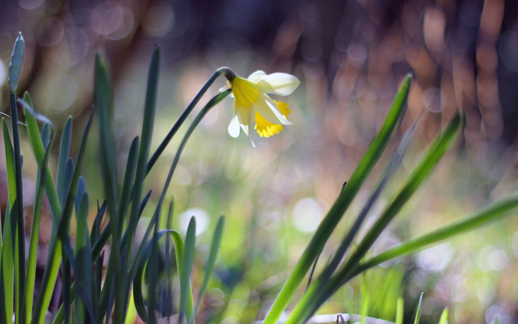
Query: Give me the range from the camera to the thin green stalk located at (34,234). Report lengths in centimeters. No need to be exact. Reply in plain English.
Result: Roughly 22 centimeters.
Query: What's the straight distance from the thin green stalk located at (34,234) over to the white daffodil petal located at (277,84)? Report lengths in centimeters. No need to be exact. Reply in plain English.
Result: About 19 centimeters.
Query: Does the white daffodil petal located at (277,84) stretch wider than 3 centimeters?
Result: no
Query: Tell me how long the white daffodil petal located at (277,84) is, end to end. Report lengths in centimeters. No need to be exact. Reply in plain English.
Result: Roughly 3 centimeters.
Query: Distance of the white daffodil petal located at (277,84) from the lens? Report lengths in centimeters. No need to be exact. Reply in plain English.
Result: That's 28 centimeters.
